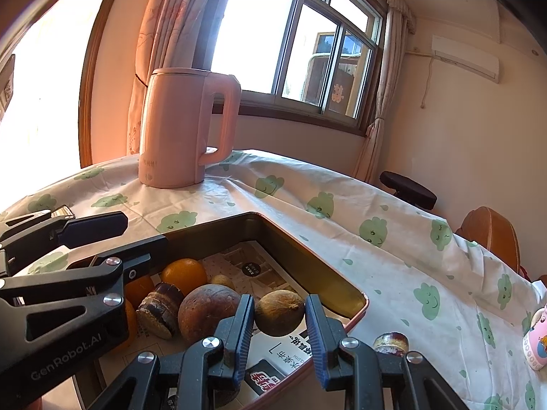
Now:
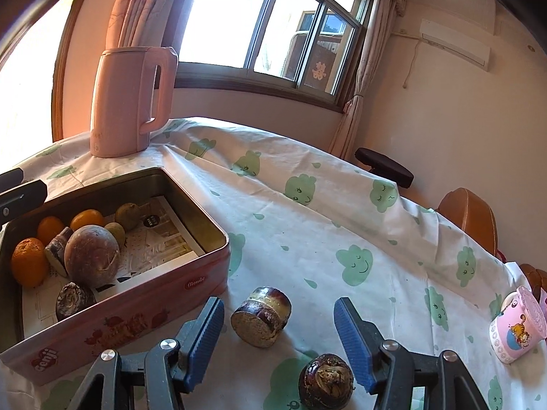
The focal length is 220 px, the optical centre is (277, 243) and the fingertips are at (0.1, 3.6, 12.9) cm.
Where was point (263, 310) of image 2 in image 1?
[399, 352]
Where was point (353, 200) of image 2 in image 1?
[418, 240]
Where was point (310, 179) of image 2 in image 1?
[381, 222]
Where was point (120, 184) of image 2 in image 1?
[214, 229]
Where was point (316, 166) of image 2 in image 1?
[384, 209]
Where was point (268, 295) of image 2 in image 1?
[395, 339]
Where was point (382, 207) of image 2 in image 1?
[440, 245]
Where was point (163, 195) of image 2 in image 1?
[255, 240]
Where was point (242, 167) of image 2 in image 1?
[315, 208]
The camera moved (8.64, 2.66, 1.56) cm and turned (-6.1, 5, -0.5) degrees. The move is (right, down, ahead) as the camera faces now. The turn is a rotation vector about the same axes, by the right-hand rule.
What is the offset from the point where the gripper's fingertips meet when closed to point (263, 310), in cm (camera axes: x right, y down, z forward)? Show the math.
Match in image 1: (399, 352)
Lens distortion: too large to triangulate
Estimated depth ≈ 13.2 cm
Right of the camera = (x − centre x) × depth ÷ focal length = (263 − 277) × 13.2 ÷ 220 = -0.8 cm
Down from the camera = (y − centre y) × depth ÷ focal length = (310 − 243) × 13.2 ÷ 220 = 4.0 cm
From the fingertips = (right, down, depth) − fingertips = (-0.8, 4.0, 13.2) − (0.1, 3.6, 12.9) = (-0.9, 0.4, 0.3) cm
Between the fingers? yes
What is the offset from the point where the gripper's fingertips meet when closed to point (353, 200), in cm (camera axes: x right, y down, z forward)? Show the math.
Match in image 1: (418, 240)
Lens distortion: too large to triangulate
Estimated depth ≈ 28.9 cm
Right of the camera ≈ 10.6 cm
Down from the camera ≈ -6.1 cm
From the fingertips = (right, down, depth) − fingertips = (10.6, -6.1, 28.9) − (0.1, 3.6, 12.9) = (10.5, -9.7, 16.0) cm
Between the fingers? no
